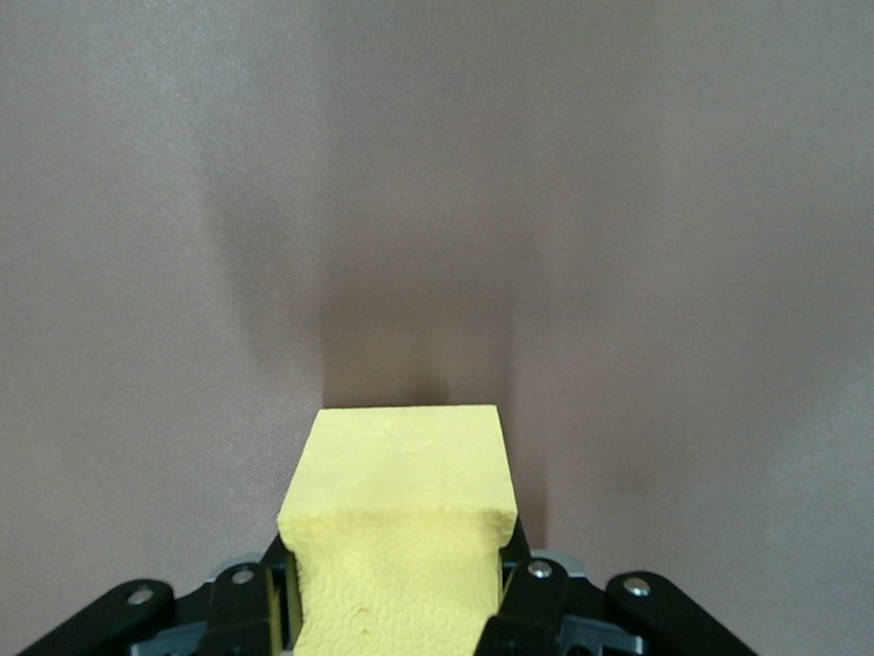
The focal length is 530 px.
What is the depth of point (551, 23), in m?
0.165
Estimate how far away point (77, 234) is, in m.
0.162
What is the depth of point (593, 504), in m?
0.207
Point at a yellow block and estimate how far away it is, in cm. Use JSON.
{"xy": [399, 511], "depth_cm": 11.8}
